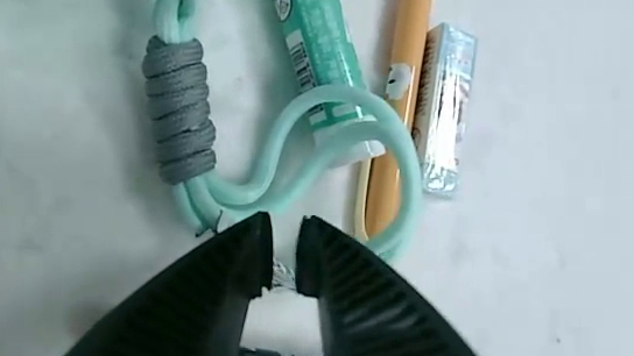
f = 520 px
Quick one: in the image, is the grey wrap at <180, 107> right of the wrapped eraser or left of it?
[A] left [B] right
Answer: [A]
Imagine sliding the orange pencil at <408, 56> to where the grey wrap at <180, 107> is: how far left/right, up/down and forward/back does it go, by the camera's axes?
[A] 7 centimetres right, 2 centimetres down, 5 centimetres back [B] 7 centimetres left, 2 centimetres down, 5 centimetres back [C] 7 centimetres left, 2 centimetres up, 5 centimetres back [D] 7 centimetres right, 2 centimetres up, 5 centimetres back
Answer: [B]
Going by the photo, to move the wrapped eraser to where the mint tube is, would you go right or left?
[A] right [B] left
Answer: [B]
In the wrist camera image, which vertical direction is the mint tube from the wrapped eraser? Choose down or up.
[A] down [B] up
Answer: [B]
